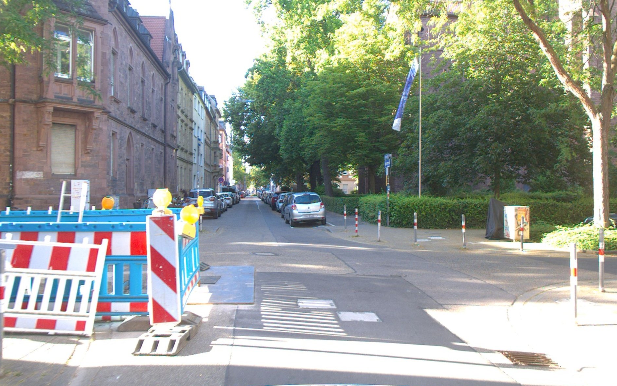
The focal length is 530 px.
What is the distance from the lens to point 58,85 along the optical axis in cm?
2063

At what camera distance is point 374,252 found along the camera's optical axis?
44.3 ft

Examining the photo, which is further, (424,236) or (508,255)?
(424,236)

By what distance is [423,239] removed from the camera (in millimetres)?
17588

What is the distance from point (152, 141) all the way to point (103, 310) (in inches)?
1168

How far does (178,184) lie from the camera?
46459 millimetres

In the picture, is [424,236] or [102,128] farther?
[102,128]

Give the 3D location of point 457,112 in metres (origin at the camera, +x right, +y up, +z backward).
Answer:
(7.81, 4.04, -27.72)

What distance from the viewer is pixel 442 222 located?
21.3 metres

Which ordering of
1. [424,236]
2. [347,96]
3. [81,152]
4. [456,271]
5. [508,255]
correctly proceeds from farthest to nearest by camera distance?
[347,96], [81,152], [424,236], [508,255], [456,271]

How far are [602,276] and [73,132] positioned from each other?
1989cm

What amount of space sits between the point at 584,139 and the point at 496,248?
32.7ft

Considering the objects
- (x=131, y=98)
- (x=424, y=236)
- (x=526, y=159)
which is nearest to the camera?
(x=424, y=236)

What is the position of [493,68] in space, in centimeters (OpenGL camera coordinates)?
(815, 523, -2324)

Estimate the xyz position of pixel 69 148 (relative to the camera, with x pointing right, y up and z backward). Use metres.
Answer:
(-9.92, 1.77, -21.95)

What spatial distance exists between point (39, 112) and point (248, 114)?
40601 millimetres

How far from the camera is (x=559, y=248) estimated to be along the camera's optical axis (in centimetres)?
1548

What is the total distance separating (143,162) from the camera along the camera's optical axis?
105ft

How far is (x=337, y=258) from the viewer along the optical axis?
11.9m

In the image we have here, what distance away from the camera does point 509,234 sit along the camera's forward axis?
56.4ft

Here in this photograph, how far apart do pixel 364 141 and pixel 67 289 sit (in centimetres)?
2418

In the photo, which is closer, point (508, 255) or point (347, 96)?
point (508, 255)

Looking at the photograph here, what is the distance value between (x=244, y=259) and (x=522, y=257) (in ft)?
23.3
